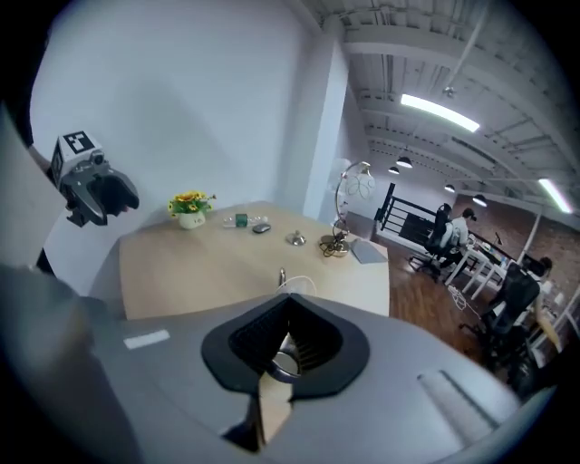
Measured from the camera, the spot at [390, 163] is 164.5 in away.
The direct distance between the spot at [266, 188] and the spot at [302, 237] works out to 27.7 in.
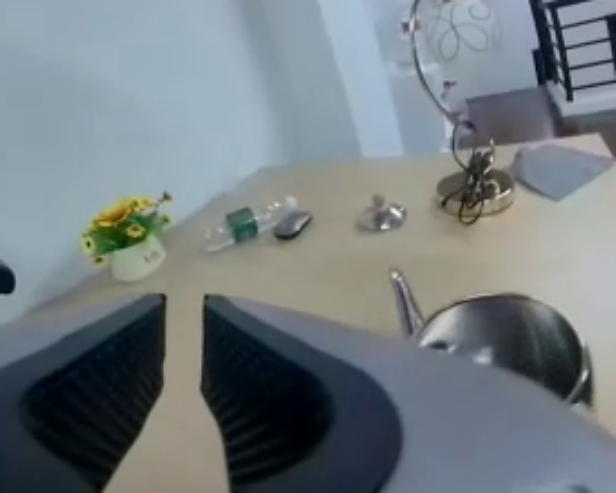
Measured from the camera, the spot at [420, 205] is 27.9 in away.
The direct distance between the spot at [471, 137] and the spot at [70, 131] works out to 33.9 in.
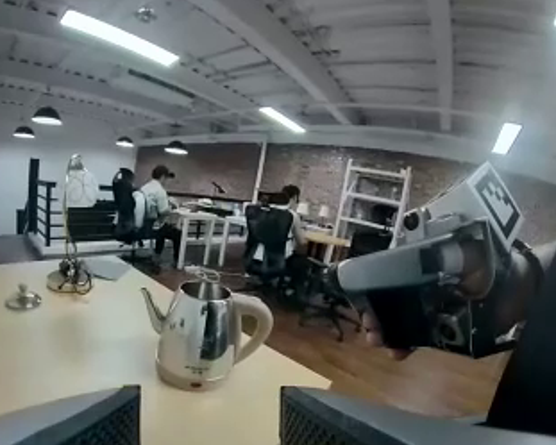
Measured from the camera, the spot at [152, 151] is 206.8 in away.
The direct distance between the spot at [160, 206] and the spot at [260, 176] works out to 111.0 in.
